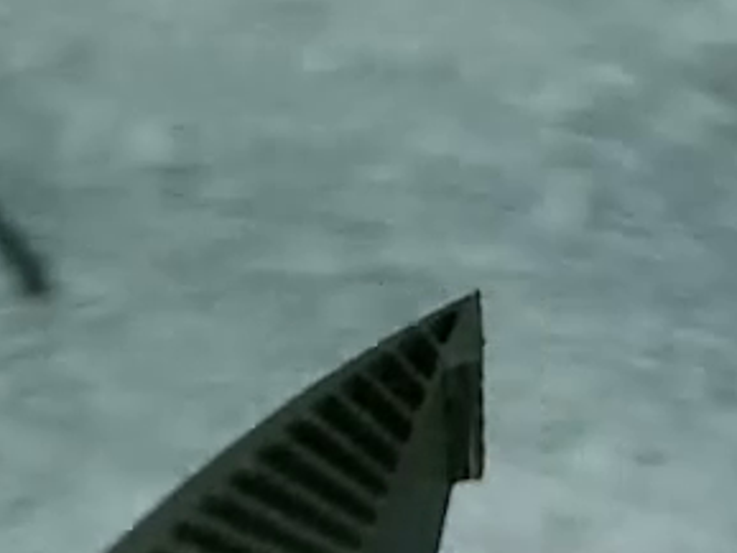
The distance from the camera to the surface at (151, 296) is 185 mm.
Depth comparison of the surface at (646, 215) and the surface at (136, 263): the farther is the surface at (136, 263).
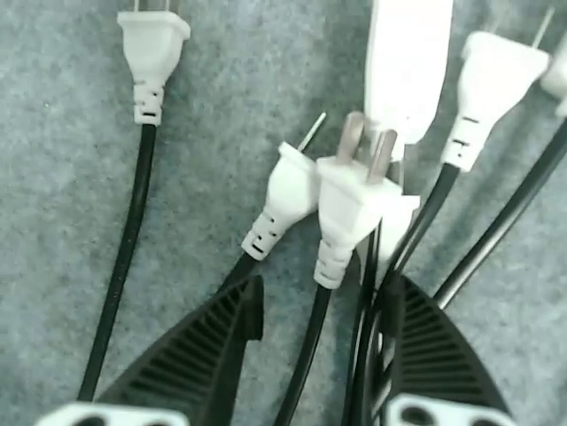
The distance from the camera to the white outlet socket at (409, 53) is 112 mm.
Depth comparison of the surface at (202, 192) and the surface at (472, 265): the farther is the surface at (202, 192).
